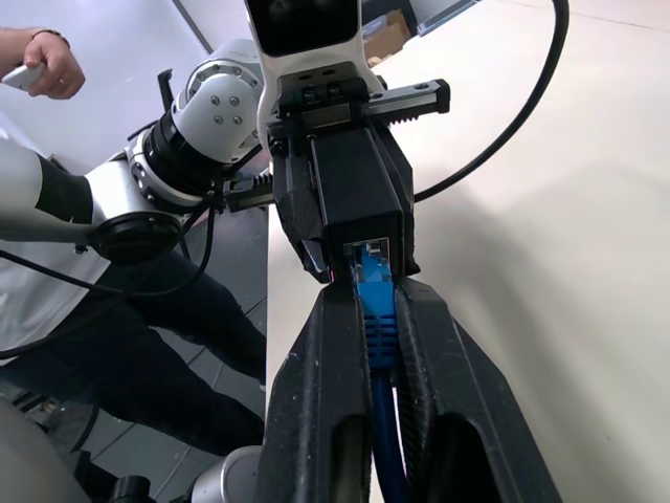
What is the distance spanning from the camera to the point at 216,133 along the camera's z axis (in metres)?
0.251

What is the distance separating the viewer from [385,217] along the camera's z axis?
10.1 cm

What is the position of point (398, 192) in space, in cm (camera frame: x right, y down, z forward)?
(2.0, -1.7, 11.8)

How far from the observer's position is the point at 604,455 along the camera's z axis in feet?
0.529

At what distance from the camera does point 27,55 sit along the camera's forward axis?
1.893 ft

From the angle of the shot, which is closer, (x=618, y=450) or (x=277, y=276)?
(x=618, y=450)

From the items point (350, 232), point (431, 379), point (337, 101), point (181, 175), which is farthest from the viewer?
point (181, 175)

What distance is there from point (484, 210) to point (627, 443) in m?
0.167

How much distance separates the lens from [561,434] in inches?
6.85

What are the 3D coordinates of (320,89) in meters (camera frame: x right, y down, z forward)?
(-0.003, -0.060, 0.152)

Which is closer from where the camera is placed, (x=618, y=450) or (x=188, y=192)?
(x=618, y=450)

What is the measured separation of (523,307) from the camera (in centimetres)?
22.4

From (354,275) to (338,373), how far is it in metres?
0.040

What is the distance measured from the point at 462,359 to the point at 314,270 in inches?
2.36

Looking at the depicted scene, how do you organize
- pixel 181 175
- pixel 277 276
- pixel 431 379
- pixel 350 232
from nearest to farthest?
1. pixel 431 379
2. pixel 350 232
3. pixel 181 175
4. pixel 277 276

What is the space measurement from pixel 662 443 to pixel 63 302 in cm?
76.1

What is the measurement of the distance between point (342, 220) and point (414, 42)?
64.6 cm

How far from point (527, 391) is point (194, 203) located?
0.238 metres

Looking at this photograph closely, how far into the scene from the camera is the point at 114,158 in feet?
1.016

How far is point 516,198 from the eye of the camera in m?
0.282

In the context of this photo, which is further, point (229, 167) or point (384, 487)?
point (229, 167)

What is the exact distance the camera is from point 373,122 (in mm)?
153

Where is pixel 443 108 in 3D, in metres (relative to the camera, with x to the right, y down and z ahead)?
(0.043, -0.054, 0.156)
